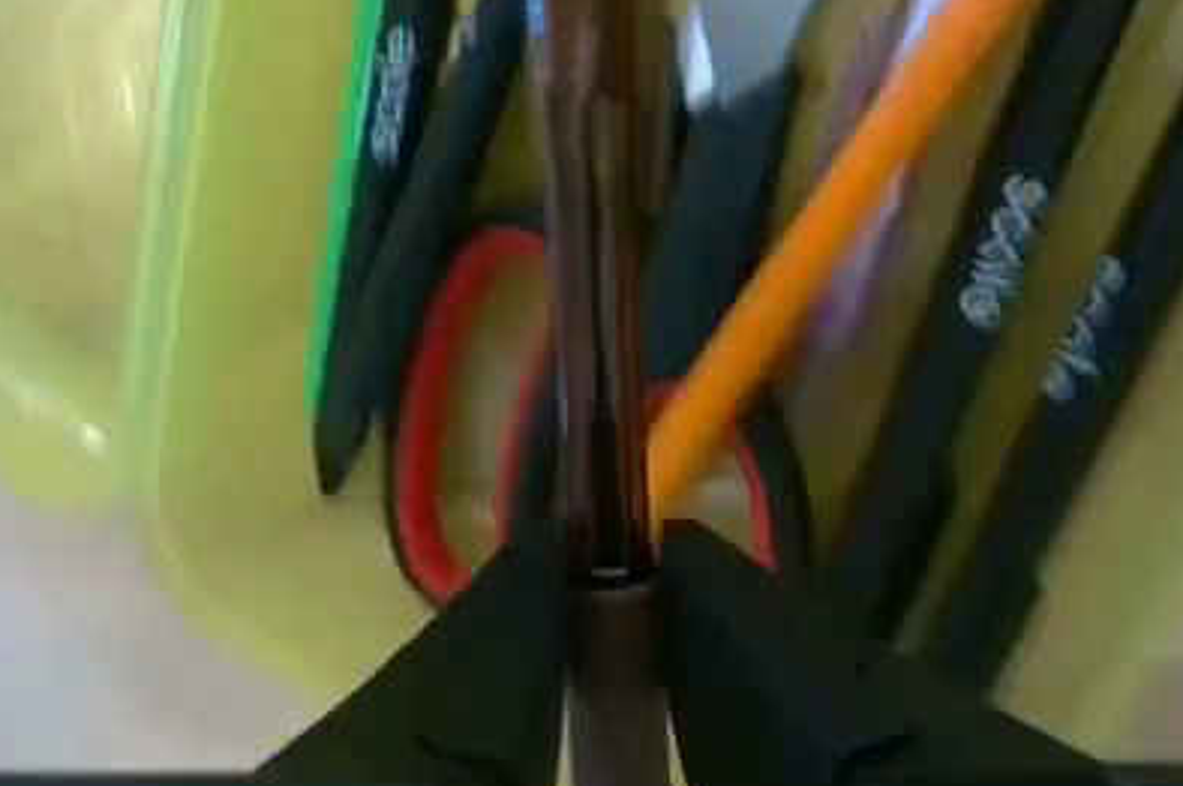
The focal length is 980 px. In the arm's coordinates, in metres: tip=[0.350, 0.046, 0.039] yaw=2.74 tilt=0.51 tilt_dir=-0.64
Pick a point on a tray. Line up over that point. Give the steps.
Tray: at (1145, 592)
Where the gripper would land: (632, 577)
Offset right in the picture ≈ 0.054 m
Offset up in the picture ≈ -0.011 m
Picture right, in the arm's axes = (cos(yaw), sin(yaw)) = (cos(2.74), sin(2.74)) = (-0.920, 0.391)
Picture up, in the arm's axes = (-sin(yaw), cos(yaw)) = (-0.391, -0.920)
Move = offset right × picture right + offset up × picture up = 0.054 × (-0.920, 0.391) + (-0.011) × (-0.391, -0.920) = (-0.045, 0.031) m
Goal = tip + move = (0.350, 0.046) + (-0.045, 0.031) = (0.305, 0.077) m
Distance to move = √((-0.045)² + 0.031²) = 0.055 m
Lined up already (within 0.02 m)? 0.055 ≥ 0.02, so no
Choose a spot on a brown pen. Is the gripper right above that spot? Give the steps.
Brown pen: at (580, 145)
Where the gripper would land: (632, 577)
Offset right in the picture ≈ -0.002 m
Offset up in the picture ≈ 0.046 m
Picture right, in the arm's axes = (cos(yaw), sin(yaw)) = (cos(2.74), sin(2.74)) = (-0.920, 0.391)
Picture up, in the arm's axes = (-sin(yaw), cos(yaw)) = (-0.391, -0.920)
Move = offset right × picture right + offset up × picture up = -0.002 × (-0.920, 0.391) + 0.046 × (-0.391, -0.920) = (-0.016, -0.043) m
Goal = tip + move = (0.350, 0.046) + (-0.016, -0.043) = (0.334, 0.003) m
Distance to move = √((-0.016)² + (-0.043)²) = 0.046 m
Lined up (within 0.02 m)? 0.046 ≥ 0.02, so no
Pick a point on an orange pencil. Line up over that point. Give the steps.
Orange pencil: at (833, 205)
Where the gripper would land: (632, 577)
Offset right in the picture ≈ 0.013 m
Offset up in the picture ≈ 0.040 m
Picture right, in the arm's axes = (cos(yaw), sin(yaw)) = (cos(2.74), sin(2.74)) = (-0.920, 0.391)
Picture up, in the arm's axes = (-sin(yaw), cos(yaw)) = (-0.391, -0.920)
Move = offset right × picture right + offset up × picture up = 0.013 × (-0.920, 0.391) + 0.040 × (-0.391, -0.920) = (-0.028, -0.032) m
Goal = tip + move = (0.350, 0.046) + (-0.028, -0.032) = (0.322, 0.014) m
Distance to move = √((-0.028)² + (-0.032)²) = 0.043 m
Lined up already (within 0.02 m)? 0.043 ≥ 0.02, so no
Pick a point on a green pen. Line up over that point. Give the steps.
Green pen: at (379, 145)
Where the gripper would land: (632, 577)
Offset right in the picture ≈ -0.055 m
Offset up in the picture ≈ 0.047 m
Picture right, in the arm's axes = (cos(yaw), sin(yaw)) = (cos(2.74), sin(2.74)) = (-0.920, 0.391)
Picture up, in the arm's axes = (-sin(yaw), cos(yaw)) = (-0.391, -0.920)
Move = offset right × picture right + offset up × picture up = -0.055 × (-0.920, 0.391) + 0.047 × (-0.391, -0.920) = (0.032, -0.065) m
Goal = tip + move = (0.350, 0.046) + (0.032, -0.065) = (0.382, -0.019) m
Distance to move = √(0.032² + (-0.065)²) = 0.072 m
Lined up already (within 0.02 m)? 0.072 ≥ 0.02, so no
